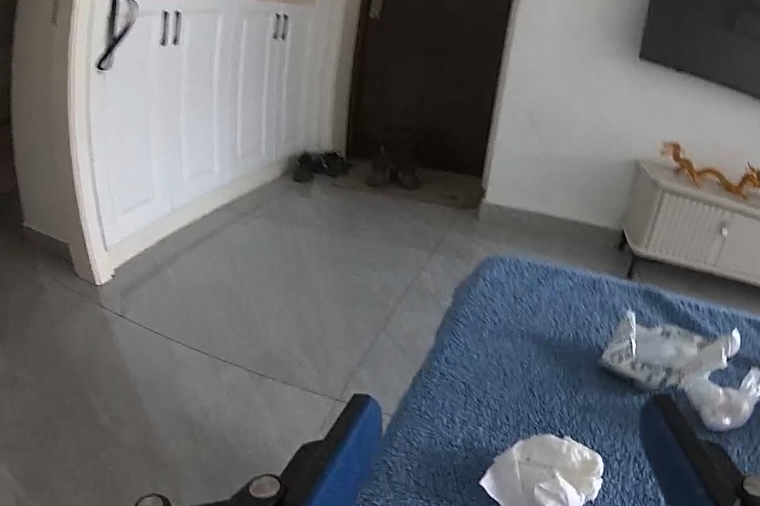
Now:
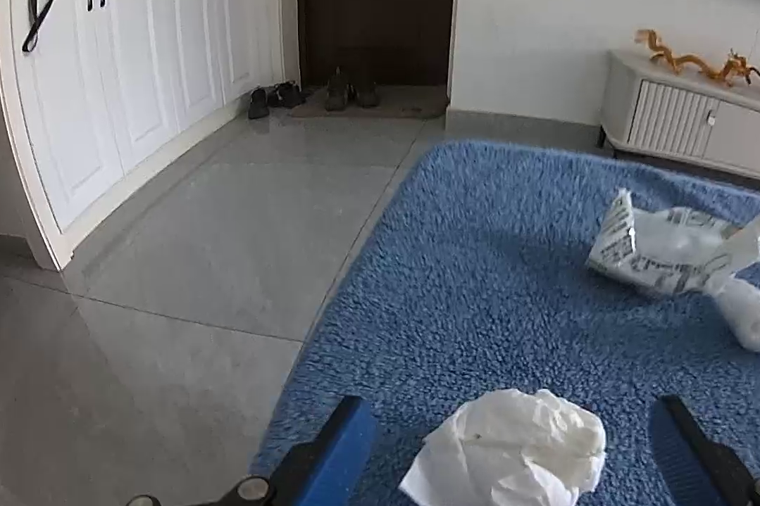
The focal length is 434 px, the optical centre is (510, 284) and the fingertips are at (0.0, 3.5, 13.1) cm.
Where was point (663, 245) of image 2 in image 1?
[656, 353]
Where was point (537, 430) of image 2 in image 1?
[563, 458]
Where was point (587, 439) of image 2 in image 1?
[592, 465]
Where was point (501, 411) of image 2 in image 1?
[542, 445]
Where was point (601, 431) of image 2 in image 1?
[601, 463]
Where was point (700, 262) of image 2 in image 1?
[680, 366]
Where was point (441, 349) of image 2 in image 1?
[500, 410]
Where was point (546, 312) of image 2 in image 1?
[569, 393]
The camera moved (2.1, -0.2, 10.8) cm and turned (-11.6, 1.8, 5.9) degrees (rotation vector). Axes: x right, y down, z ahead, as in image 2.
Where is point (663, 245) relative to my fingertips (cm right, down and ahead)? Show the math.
In image 1: (656, 353)
Lens distortion: small
Corrected for the turn = (656, 353) rotated by (11.6, -1.8, -5.9) degrees = (642, 250)
Shift in x = 642 − 663 = -21 px
Pixels from centre = 642 − 510 = 132 px
Depth = (focal length × move right − pixels from centre × move ahead) / shift = (434 × 2.1 − 132 × 10.8) / (-21) = (911.4 − 1425.6) / (-21) = -514.2 / (-21) = 24.5 cm
Right of the camera ≈ 9.1 cm
Down from the camera ≈ -2.3 cm
From the fingertips = (right, down, depth) − fingertips = (9.1, -2.3, 24.5) − (0.0, 3.5, 13.1) = (9.1, -5.8, 11.4) cm
Between the fingers? no
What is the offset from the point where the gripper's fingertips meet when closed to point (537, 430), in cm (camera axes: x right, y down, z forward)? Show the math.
In image 1: (563, 458)
Lens distortion: too large to triangulate
Estimated depth ≈ 13.8 cm
Right of the camera ≈ 0.9 cm
Down from the camera ≈ 4.9 cm
From the fingertips = (right, down, depth) − fingertips = (0.9, 4.9, 13.8) − (0.0, 3.5, 13.1) = (0.9, 1.4, 0.7) cm
Between the fingers? maybe
